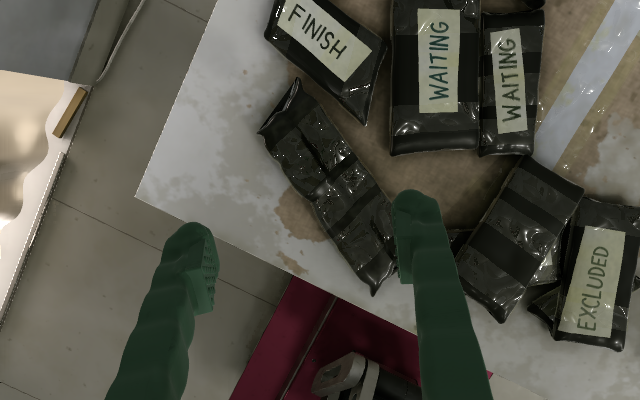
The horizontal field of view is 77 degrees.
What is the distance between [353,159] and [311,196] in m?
0.042

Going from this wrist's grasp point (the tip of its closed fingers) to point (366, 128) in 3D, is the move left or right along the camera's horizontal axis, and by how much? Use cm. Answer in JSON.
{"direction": "right", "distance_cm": 4.3}

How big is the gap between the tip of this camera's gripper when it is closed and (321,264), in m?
0.171

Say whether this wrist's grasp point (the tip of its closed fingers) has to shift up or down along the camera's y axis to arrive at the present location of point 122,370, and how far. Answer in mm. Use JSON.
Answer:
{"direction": "down", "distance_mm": 25}

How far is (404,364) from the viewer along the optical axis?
2.878 feet

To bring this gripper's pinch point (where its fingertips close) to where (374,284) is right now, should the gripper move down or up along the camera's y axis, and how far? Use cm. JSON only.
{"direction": "down", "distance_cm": 5.0}

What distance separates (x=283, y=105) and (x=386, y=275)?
0.150m

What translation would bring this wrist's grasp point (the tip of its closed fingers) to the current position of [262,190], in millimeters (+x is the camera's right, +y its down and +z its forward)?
(-40, -22, 156)

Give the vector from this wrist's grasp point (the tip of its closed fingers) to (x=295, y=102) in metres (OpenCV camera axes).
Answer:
(-0.011, -0.085, 0.122)

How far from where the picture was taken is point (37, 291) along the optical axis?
1.168 meters

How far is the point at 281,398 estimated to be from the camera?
91.2 centimetres

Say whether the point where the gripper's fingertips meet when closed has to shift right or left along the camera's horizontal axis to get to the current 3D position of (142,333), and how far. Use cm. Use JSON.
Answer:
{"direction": "left", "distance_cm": 3.9}

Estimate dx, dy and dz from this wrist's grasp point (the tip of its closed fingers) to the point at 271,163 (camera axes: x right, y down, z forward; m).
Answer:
(-0.032, -0.044, 0.152)

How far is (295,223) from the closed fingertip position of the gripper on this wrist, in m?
0.161

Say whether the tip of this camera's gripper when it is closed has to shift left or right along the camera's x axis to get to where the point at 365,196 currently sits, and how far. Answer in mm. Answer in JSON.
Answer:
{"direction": "right", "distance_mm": 41}

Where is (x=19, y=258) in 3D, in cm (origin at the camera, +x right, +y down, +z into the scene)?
(-85.1, 16.6, 115.1)

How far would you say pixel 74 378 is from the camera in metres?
1.214

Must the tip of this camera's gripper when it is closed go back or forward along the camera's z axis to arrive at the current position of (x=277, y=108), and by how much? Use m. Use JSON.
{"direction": "forward", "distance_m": 0.131}

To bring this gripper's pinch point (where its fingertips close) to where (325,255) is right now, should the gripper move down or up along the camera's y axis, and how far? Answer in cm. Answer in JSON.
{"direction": "down", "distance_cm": 3.2}
